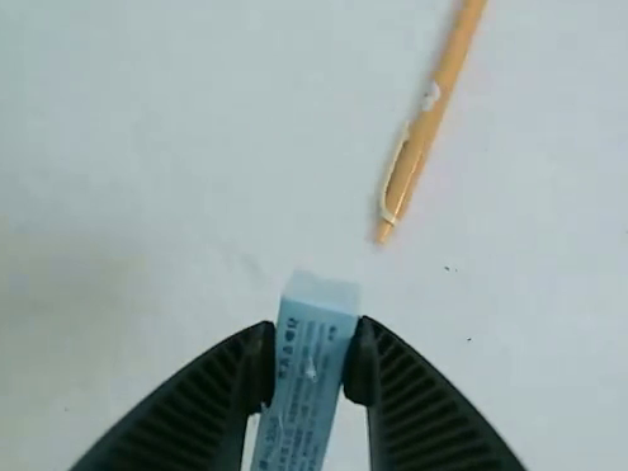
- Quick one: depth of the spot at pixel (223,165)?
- The range from the camera to the spot at pixel (223,165) is 0.272 m.
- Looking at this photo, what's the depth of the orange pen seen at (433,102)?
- The estimated depth of the orange pen seen at (433,102) from the camera is 0.270 m.
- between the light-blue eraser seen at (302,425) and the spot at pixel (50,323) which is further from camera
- Comparing the spot at pixel (50,323) and the light-blue eraser seen at (302,425), the more distant object is the spot at pixel (50,323).
